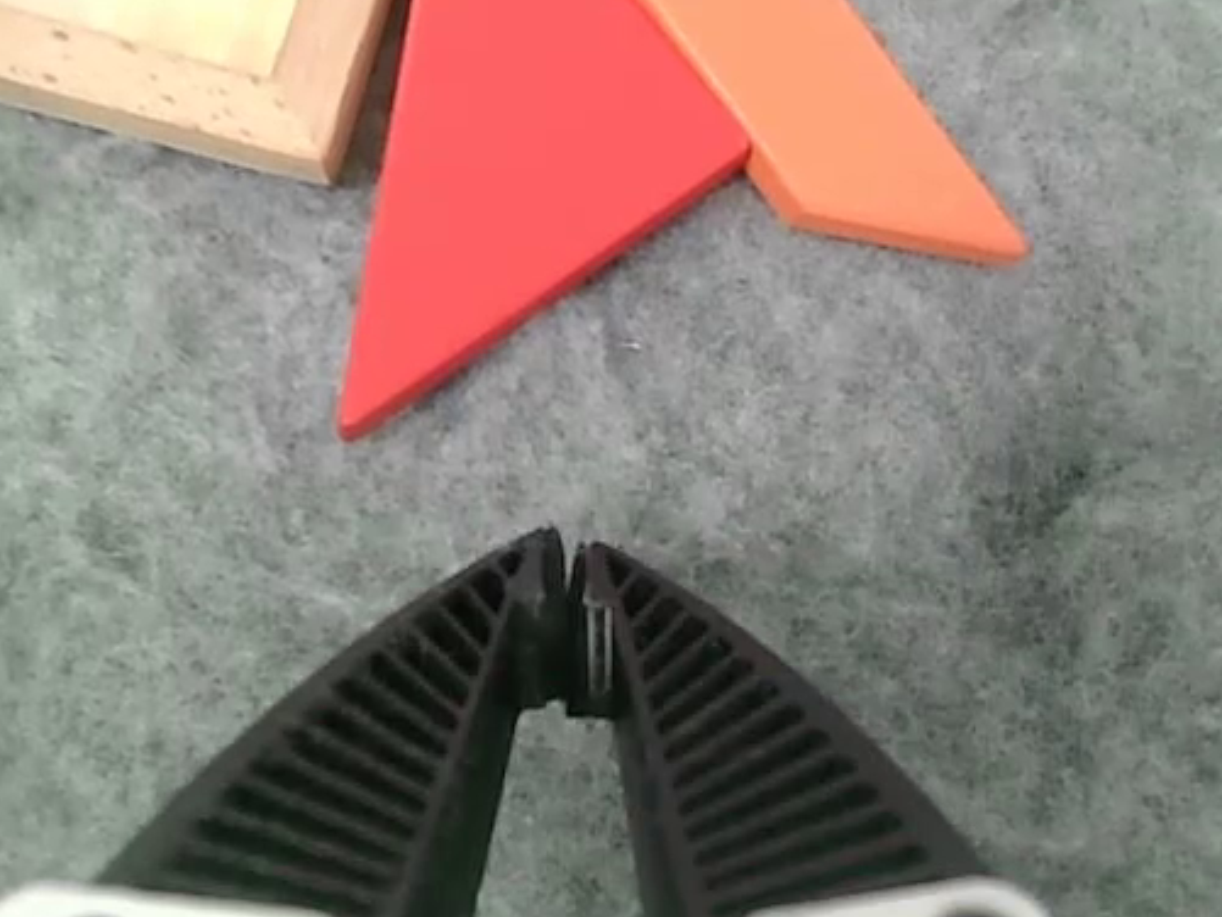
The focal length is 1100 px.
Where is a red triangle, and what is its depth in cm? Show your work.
Position in the image: (557, 130)
Edges: (392, 119), (724, 178)
Apparent span = √((724 − 392)² + (178 − 119)²) = 337 px
Actual span ≈ 4.6 cm
Depth = focal length × actual span / apparent span = 1100 × 4.6 / 337 = 15.0 cm
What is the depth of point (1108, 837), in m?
0.152
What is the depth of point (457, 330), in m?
0.141
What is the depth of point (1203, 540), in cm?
16.2
